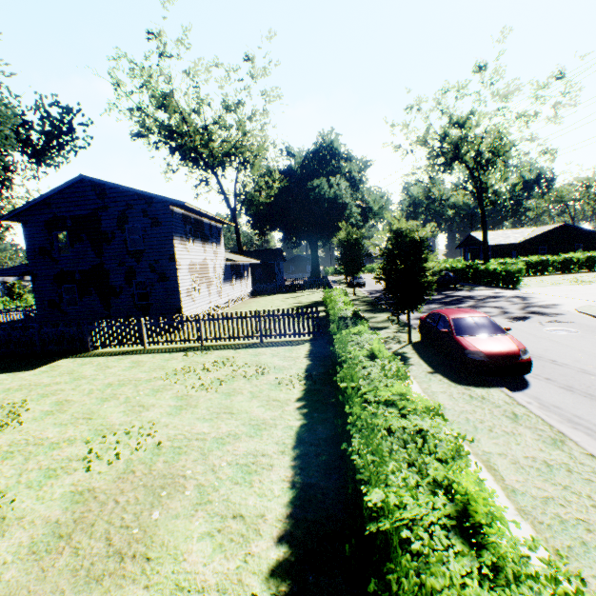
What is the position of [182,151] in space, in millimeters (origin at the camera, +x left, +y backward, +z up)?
(13682, -36020, 17264)

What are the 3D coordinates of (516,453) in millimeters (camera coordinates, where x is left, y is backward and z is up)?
(-3918, -5467, -2793)

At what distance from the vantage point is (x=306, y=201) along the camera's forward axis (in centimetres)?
5189

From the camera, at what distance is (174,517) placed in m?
4.74

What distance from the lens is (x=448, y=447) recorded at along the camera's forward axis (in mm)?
3210

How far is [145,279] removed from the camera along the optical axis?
19.8 metres

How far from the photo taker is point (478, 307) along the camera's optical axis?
20.4 meters

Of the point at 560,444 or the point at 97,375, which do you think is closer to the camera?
the point at 560,444

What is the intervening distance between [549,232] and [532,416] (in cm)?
5209

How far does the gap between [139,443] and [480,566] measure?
6.94m

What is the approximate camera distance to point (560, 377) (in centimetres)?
870

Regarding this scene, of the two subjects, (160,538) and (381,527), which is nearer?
(381,527)

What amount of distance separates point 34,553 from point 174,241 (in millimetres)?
17292

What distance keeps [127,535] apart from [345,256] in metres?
29.0

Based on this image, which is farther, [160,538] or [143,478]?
[143,478]

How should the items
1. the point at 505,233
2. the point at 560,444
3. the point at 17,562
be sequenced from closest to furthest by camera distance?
the point at 17,562 < the point at 560,444 < the point at 505,233

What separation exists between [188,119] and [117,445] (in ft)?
130

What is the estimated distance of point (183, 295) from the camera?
20082 mm

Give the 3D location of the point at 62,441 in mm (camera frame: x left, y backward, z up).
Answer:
(5673, -7286, -3444)

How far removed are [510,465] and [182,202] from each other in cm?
1908

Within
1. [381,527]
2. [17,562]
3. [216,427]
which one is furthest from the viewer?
[216,427]

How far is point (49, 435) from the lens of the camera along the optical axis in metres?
7.61

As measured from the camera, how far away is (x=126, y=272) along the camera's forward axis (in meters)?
19.9
